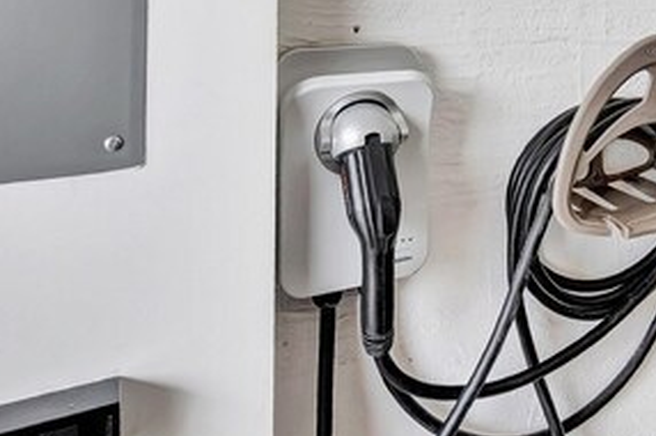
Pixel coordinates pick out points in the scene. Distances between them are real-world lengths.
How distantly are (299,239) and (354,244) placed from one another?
0.04 metres

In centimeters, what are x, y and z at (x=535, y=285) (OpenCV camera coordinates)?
(17, 6, 73)

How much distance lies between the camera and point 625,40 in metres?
0.78

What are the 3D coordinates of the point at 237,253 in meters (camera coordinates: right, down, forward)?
(-0.06, 0.02, 0.58)

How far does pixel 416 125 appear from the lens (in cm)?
68

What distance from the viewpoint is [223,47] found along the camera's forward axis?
56 centimetres

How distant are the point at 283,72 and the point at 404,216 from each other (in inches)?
5.6

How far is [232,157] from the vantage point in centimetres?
57

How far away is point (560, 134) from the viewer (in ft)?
2.36

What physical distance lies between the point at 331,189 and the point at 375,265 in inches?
2.7

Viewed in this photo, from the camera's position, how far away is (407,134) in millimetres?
659

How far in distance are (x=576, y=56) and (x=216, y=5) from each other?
0.36m

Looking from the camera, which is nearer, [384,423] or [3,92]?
[3,92]

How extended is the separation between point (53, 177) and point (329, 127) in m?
0.20

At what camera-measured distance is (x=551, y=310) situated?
30.1 inches

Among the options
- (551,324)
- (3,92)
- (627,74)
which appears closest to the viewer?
(3,92)

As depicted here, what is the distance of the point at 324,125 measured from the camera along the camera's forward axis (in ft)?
2.10

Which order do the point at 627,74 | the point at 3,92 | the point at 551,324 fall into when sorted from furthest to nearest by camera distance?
the point at 551,324 → the point at 627,74 → the point at 3,92

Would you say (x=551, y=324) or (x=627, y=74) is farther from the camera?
(x=551, y=324)

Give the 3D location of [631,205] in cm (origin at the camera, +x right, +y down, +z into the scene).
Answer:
(24, -1, 69)

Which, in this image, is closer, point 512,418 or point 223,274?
point 223,274

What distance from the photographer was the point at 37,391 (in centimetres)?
53

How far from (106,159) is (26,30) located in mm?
82
